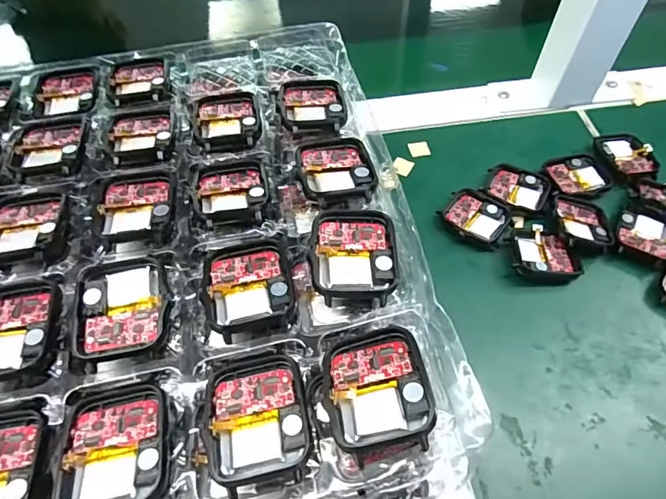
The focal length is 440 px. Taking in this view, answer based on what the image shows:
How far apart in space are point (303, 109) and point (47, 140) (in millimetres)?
147

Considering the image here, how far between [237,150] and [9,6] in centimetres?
94.8

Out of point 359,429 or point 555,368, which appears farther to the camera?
point 555,368

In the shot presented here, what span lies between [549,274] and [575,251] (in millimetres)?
24

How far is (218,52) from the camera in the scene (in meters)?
0.303

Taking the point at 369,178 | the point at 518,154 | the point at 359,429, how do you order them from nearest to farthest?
the point at 359,429 → the point at 369,178 → the point at 518,154

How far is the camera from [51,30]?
94.9 cm

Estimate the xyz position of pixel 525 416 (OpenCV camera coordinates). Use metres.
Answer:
(0.109, 0.094, 0.250)

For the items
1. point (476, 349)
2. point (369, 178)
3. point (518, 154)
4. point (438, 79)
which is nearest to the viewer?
point (369, 178)

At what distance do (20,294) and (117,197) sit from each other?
0.061m

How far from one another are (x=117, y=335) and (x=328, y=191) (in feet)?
0.371

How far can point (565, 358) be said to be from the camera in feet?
0.871

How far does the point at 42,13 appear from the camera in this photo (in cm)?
92.1

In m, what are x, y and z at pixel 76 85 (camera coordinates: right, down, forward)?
(-0.167, -0.106, 0.288)

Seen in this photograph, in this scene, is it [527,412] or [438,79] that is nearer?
[527,412]

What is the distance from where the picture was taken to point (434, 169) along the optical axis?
1.152ft

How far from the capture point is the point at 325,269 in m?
0.196

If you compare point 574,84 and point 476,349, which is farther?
point 574,84

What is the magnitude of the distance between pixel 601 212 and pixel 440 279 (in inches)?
4.92

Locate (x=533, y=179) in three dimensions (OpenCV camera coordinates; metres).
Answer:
(0.149, -0.052, 0.330)

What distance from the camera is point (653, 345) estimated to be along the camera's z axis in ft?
0.880

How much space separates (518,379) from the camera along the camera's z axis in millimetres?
261

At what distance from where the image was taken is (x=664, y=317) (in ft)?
0.902
